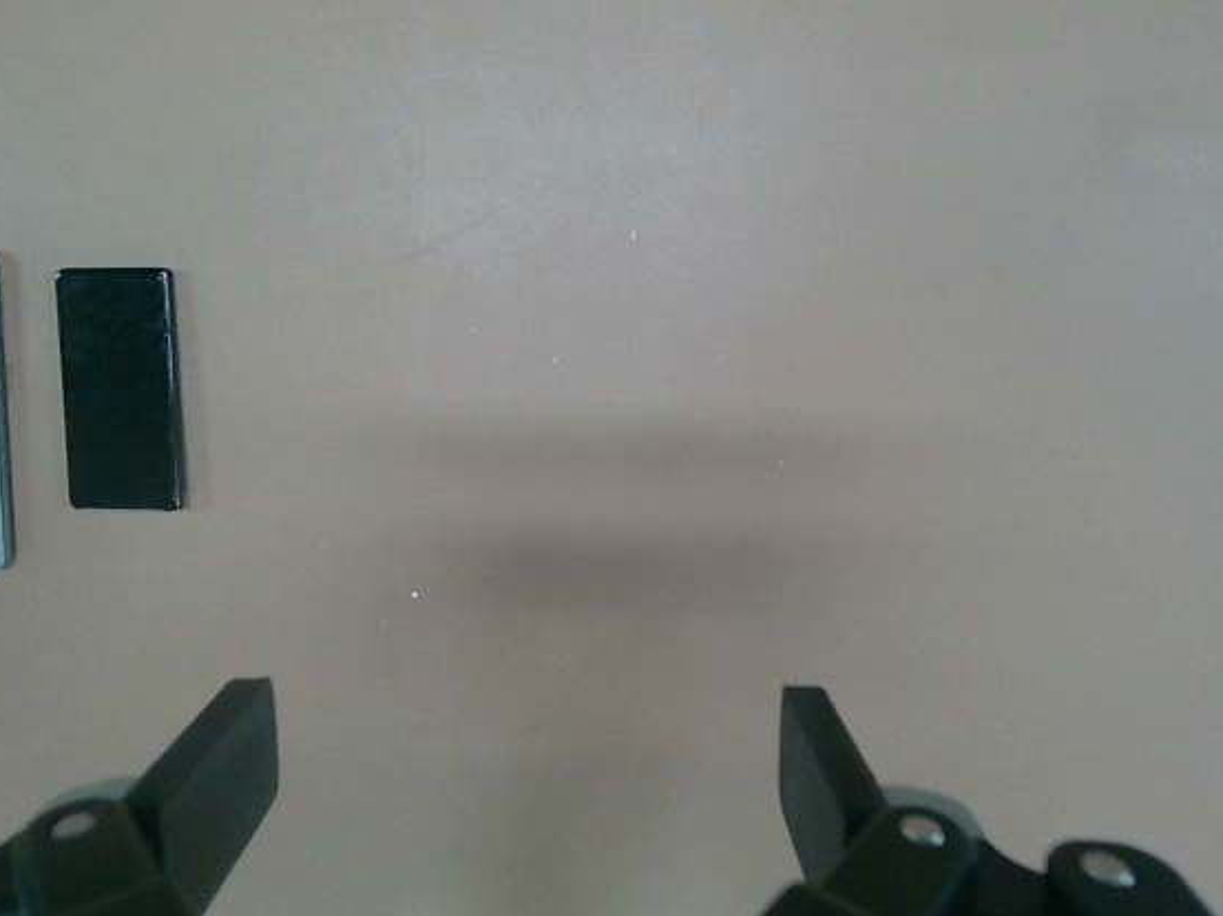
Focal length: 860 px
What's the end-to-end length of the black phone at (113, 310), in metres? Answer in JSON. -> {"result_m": 0.156}
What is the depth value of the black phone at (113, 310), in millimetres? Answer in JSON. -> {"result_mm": 544}
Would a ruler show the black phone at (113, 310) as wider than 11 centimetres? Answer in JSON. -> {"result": false}
